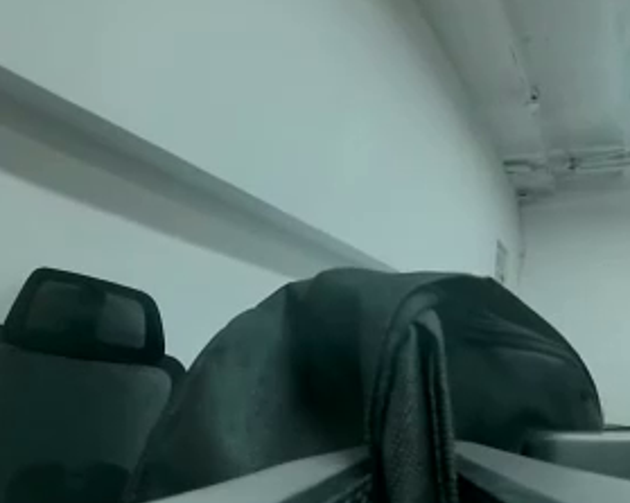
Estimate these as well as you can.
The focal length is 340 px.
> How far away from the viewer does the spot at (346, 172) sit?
4.6 ft
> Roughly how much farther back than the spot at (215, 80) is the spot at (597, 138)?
6.0 ft
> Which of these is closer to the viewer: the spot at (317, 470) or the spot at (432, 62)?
The spot at (317, 470)
